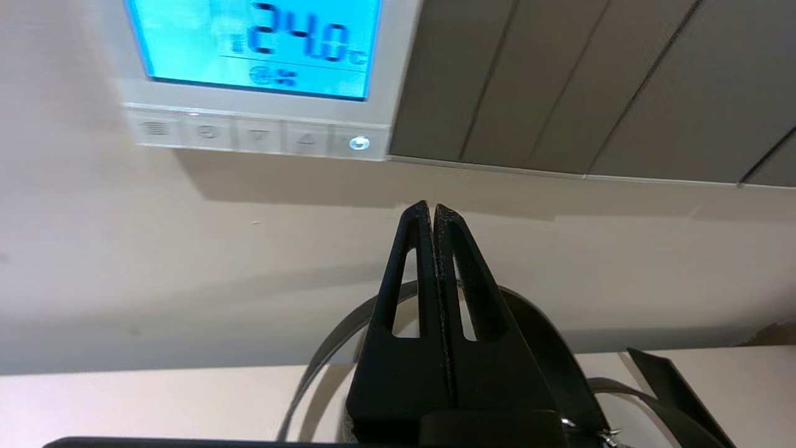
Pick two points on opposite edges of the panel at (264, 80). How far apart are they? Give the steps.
True size ≈ 8.4 cm
Edges: (115, 80), (403, 80)
Size in the image = 403 - 115 = 288 px
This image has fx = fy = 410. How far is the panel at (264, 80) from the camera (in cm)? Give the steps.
Depth = focal length * true size / size in the image = 410 * 8.4 / 288 = 12.0 cm
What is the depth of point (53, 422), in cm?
22.4
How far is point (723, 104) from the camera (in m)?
0.153
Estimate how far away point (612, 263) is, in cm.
26.6
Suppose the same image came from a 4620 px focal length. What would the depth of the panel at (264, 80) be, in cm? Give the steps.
Depth = focal length * true size / size in the image = 4620 * 8.4 / 288 = 134.8 cm
